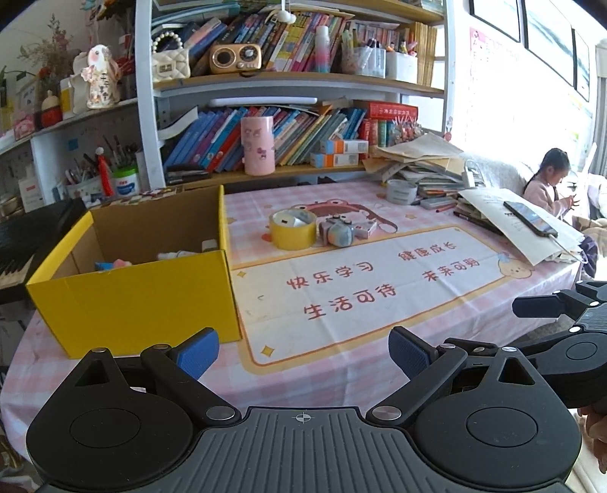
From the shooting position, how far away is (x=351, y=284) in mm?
393

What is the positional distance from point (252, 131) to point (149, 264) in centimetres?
56.4

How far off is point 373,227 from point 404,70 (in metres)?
0.564

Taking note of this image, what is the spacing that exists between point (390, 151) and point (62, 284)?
31.50 inches

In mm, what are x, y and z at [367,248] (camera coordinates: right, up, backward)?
(106, 22, -478)

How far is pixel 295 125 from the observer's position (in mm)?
775

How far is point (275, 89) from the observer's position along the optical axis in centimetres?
75.9

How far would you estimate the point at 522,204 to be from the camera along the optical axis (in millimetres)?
550

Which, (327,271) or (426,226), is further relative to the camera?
(426,226)

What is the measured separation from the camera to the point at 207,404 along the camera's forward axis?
0.062 meters

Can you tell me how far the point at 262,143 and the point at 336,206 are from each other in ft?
0.863

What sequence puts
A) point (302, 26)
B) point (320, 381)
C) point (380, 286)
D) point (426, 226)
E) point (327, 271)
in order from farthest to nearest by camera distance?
1. point (302, 26)
2. point (426, 226)
3. point (327, 271)
4. point (380, 286)
5. point (320, 381)

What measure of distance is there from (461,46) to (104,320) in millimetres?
1650

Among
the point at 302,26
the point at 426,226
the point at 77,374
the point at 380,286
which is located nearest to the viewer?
the point at 77,374

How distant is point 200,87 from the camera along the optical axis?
656mm

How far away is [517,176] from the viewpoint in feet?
3.745

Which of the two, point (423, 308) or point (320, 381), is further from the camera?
point (423, 308)

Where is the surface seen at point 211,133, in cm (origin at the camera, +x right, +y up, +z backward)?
(-26.3, 35.8, -70.9)

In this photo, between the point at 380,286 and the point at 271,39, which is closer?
the point at 380,286

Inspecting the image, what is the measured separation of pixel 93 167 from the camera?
27.25 inches

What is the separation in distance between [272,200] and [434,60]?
2.551 ft

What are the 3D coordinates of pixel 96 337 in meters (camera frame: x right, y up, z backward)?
(-0.231, -0.085, -0.243)

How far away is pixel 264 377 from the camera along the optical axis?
0.859ft
